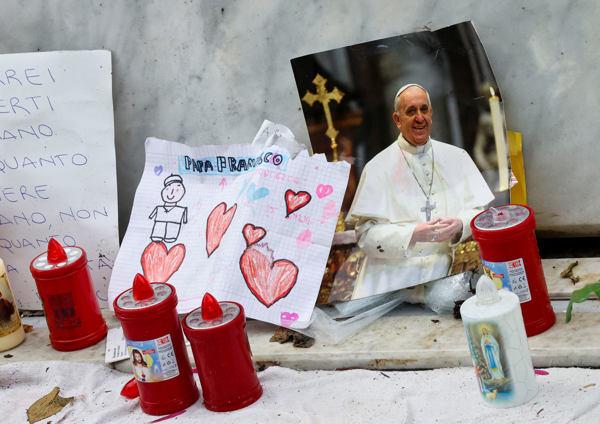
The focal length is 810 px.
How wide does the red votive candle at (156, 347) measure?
2.6 inches
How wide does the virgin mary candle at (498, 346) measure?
2.4 inches
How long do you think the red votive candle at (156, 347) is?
6.6 inches
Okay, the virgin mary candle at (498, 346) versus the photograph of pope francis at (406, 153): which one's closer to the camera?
the virgin mary candle
